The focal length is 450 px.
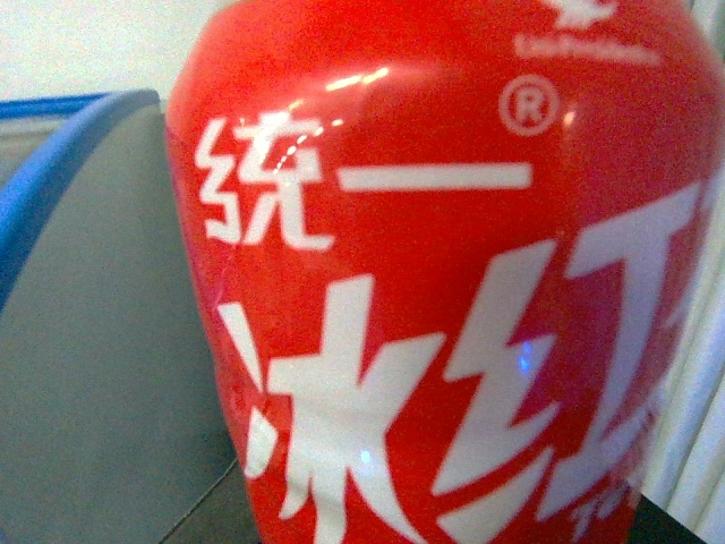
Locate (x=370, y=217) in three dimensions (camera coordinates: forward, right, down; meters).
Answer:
(0.074, 0.001, -0.010)

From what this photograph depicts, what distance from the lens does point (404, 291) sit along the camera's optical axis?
0.07 meters

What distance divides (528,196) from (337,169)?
0.03 metres

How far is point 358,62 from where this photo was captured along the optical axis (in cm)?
7.9

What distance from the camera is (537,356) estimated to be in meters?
0.07

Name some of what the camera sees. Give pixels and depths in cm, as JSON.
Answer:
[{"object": "drink", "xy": [453, 283], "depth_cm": 7.2}]

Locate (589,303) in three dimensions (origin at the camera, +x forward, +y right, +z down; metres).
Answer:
(0.077, 0.039, 0.004)

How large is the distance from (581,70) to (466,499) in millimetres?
75

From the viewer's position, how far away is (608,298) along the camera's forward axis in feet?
0.26

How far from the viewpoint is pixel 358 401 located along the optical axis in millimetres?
73

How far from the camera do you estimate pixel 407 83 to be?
0.07 m

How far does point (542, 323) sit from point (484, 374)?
0.01m

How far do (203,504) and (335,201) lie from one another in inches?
2.01

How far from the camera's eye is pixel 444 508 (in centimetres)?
7.0

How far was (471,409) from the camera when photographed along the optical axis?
7.2cm
